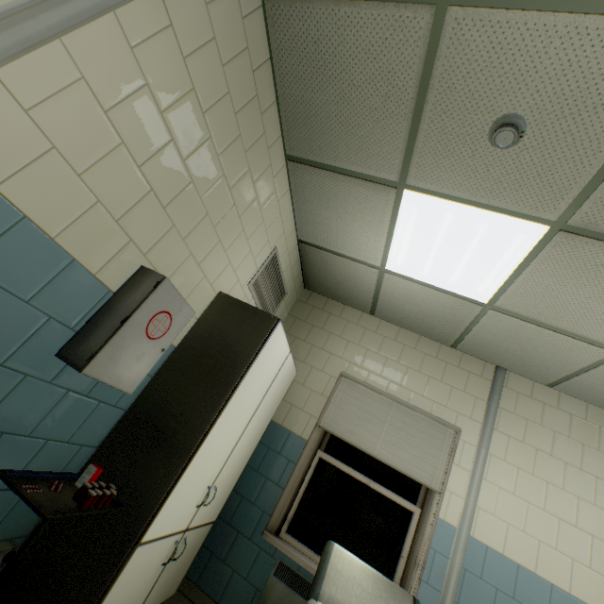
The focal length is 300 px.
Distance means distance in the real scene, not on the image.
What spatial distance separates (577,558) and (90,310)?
414cm

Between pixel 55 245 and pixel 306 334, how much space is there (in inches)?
114

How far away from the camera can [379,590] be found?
89.7 inches

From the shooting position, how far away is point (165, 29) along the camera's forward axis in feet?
4.33

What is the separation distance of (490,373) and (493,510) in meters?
1.33

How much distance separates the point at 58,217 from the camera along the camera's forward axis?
48.1 inches

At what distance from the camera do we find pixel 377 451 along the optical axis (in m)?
3.07

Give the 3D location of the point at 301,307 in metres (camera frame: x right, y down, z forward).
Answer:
(-0.01, 0.07, 4.07)

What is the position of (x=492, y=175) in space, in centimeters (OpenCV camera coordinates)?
(116, -77, 184)

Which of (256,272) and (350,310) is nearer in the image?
(256,272)

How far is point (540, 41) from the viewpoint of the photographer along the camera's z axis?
1.31 metres

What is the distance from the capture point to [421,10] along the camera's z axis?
1.42 m

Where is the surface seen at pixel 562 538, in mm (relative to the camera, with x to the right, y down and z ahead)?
(2275, 2061, 2633)

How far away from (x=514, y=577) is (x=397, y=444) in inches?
51.0

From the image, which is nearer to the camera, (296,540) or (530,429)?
(296,540)

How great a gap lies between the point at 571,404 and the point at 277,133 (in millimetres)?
3930

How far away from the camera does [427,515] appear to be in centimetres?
279

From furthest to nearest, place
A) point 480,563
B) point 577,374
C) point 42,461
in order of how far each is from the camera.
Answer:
1. point 577,374
2. point 480,563
3. point 42,461

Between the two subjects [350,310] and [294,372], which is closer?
[294,372]

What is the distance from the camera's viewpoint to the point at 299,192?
276cm

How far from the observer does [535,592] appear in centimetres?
248

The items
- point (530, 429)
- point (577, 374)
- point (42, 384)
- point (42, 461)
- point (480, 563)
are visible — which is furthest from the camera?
point (530, 429)

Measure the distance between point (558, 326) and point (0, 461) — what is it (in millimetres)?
3739
